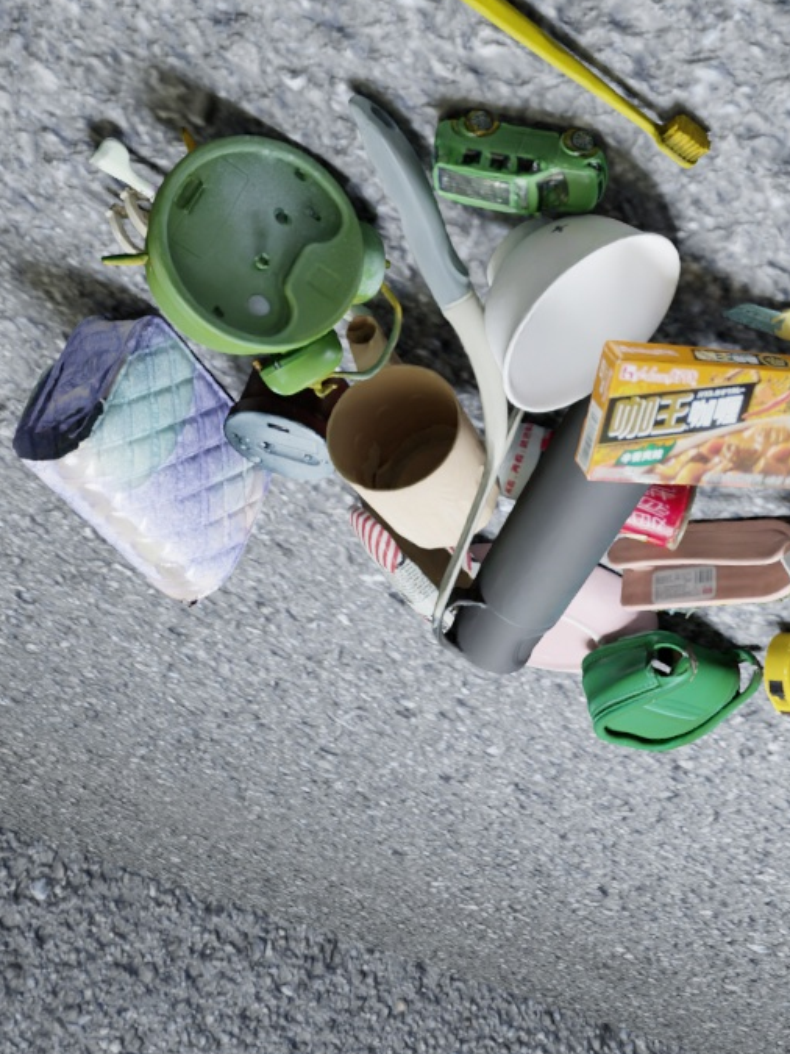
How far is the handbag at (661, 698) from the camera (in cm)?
116.4
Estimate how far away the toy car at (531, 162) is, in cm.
72.8
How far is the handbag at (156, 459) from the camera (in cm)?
100.3
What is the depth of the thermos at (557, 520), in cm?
90.0
